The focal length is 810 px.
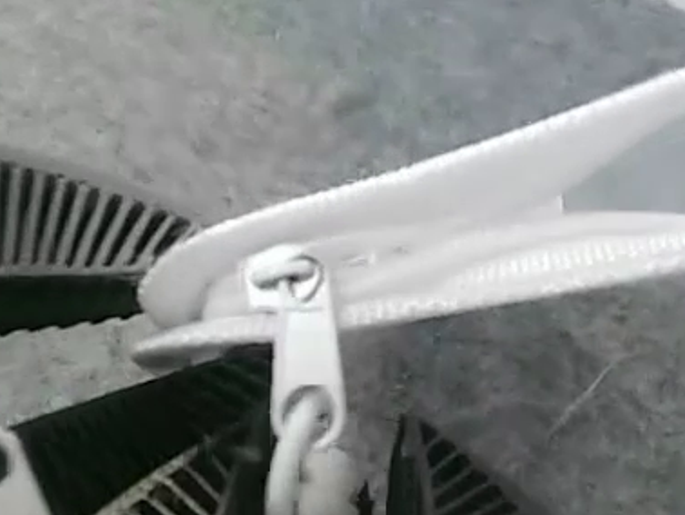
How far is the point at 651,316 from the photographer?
0.940 feet

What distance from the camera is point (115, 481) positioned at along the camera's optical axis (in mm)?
122

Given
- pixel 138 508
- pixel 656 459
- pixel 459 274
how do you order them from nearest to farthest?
pixel 138 508 < pixel 459 274 < pixel 656 459

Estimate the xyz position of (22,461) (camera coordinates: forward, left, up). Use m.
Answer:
(0.106, 0.041, -0.026)

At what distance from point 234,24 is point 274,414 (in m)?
0.280

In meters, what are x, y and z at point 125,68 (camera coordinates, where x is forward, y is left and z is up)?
(0.348, 0.092, 0.080)

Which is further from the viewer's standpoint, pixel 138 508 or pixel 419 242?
pixel 419 242

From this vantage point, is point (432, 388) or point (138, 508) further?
point (432, 388)

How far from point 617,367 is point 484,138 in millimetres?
106

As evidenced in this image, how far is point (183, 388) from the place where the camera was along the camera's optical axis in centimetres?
14.4

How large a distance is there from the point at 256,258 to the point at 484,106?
222mm

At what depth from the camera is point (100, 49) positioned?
35.4 cm

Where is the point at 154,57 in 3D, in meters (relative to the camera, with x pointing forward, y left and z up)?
(0.353, 0.081, 0.086)

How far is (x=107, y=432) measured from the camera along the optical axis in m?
0.127

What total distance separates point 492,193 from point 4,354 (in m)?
0.208

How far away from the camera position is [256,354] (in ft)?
0.498

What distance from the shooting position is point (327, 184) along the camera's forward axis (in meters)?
0.315

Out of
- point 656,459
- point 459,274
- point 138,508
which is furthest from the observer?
point 656,459

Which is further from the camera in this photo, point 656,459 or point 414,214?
point 656,459

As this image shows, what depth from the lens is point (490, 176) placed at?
134 millimetres

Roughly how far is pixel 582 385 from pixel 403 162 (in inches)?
4.33

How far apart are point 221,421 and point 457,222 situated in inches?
2.12

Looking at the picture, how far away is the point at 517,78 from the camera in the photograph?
348 mm
